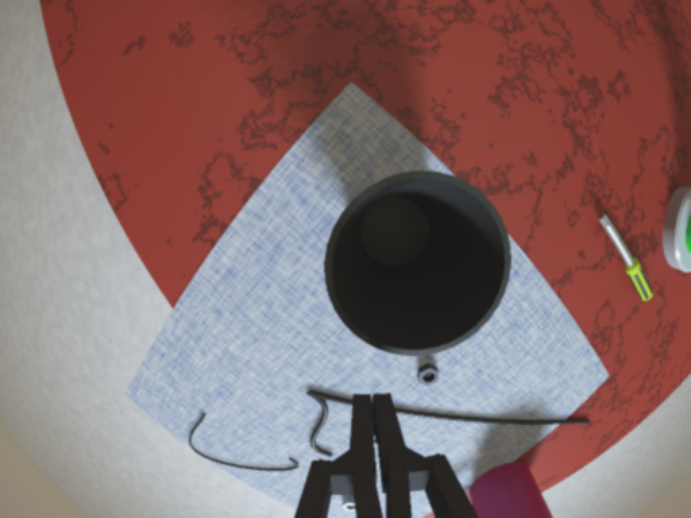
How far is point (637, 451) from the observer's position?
1259 millimetres

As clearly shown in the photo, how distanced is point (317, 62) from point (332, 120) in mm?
46

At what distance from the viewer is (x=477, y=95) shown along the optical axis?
0.619 ft

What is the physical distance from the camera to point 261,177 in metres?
0.21

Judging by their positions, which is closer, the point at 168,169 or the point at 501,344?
the point at 168,169

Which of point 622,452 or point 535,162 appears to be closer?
point 535,162

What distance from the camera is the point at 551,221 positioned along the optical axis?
208 mm

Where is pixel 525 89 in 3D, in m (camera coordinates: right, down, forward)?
(0.135, -0.127, 0.184)

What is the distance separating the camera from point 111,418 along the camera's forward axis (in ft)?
4.24

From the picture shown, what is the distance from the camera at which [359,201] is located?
113 mm

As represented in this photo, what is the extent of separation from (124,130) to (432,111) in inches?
9.68

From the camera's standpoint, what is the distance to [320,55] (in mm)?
187

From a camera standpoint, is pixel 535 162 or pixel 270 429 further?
pixel 270 429

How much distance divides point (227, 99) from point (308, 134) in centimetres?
6.8

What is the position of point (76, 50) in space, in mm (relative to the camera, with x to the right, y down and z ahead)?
(-272, -210, 181)

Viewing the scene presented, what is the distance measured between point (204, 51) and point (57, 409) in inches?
100.58

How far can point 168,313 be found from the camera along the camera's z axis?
1.09 meters
